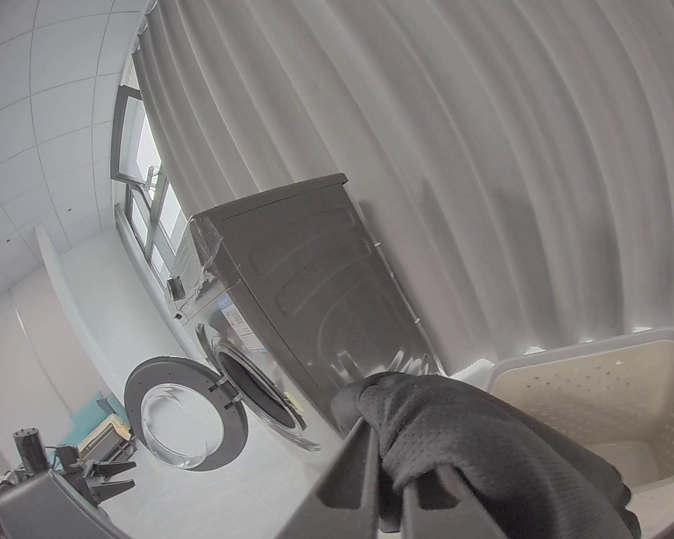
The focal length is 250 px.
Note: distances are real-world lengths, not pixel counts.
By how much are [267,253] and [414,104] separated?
1.840 ft

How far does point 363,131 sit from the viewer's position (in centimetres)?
73.9

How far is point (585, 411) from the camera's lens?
0.969 feet

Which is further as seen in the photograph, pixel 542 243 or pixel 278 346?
pixel 542 243

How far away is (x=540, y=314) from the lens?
2.015 ft

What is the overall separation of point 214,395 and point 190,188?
1.20 m

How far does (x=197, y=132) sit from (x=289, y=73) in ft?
2.41

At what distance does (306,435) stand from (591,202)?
95.0cm

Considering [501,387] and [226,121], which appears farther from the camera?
[226,121]

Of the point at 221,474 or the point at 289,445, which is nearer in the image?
the point at 289,445

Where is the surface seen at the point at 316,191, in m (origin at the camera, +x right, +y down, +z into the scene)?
(-0.050, -0.177, 0.556)

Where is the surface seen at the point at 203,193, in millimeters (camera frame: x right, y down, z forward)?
(-756, -422, 1305)

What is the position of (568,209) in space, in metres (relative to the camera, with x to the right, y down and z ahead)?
(0.595, -0.172, 0.461)

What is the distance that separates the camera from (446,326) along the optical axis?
0.82 meters

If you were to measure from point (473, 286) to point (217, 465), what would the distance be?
1101mm

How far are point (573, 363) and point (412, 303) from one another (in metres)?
0.54

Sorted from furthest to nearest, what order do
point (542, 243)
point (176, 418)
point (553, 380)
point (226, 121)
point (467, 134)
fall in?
1. point (226, 121)
2. point (176, 418)
3. point (467, 134)
4. point (542, 243)
5. point (553, 380)

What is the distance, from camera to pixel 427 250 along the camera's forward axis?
787 millimetres

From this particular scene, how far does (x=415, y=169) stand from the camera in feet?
2.17

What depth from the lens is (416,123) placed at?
1.953 feet

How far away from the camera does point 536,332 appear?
659mm

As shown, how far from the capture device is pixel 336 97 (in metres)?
0.72

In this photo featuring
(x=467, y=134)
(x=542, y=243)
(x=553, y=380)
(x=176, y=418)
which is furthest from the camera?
(x=176, y=418)
